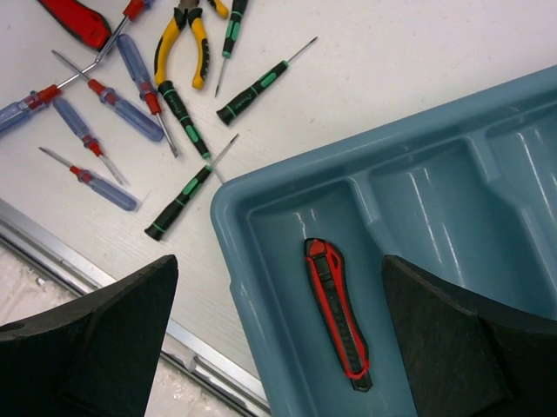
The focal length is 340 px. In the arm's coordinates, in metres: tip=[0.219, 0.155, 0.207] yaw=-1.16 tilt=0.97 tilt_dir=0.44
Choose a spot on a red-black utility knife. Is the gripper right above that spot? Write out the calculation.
Red-black utility knife: at (338, 313)
Spot straight below the gripper: (288, 260)
Error right in the picture ≈ 0.048 m
Error up in the picture ≈ -0.053 m
Picture right, in the arm's axes = (cos(yaw), sin(yaw)) = (cos(-1.16), sin(-1.16)) = (0.399, -0.917)
Picture up, in the arm's axes = (-sin(yaw), cos(yaw)) = (0.917, 0.399)
Move = error right · picture right + error up · picture up = 0.048 · (0.399, -0.917) + (-0.053) · (0.917, 0.399) = (-0.029, -0.065) m
Target = tip + move = (0.219, 0.155) + (-0.029, -0.065) = (0.190, 0.090) m
Distance to move = √((-0.029)² + (-0.065)²) = 0.071 m
Lined up (within 0.02 m)? 0.071 ≥ 0.02, so no
